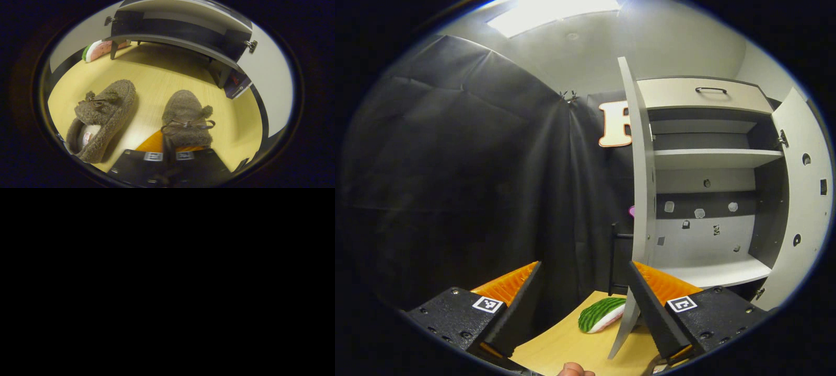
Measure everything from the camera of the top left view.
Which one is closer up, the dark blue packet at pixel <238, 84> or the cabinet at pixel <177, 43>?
cabinet
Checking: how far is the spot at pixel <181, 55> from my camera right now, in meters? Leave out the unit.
0.417
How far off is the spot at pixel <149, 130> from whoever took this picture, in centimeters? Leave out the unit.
14.8
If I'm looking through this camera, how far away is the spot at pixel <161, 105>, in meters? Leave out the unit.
0.191
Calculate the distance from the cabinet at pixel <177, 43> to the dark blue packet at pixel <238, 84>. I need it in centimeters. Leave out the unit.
24.8
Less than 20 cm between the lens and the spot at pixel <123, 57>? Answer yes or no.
no
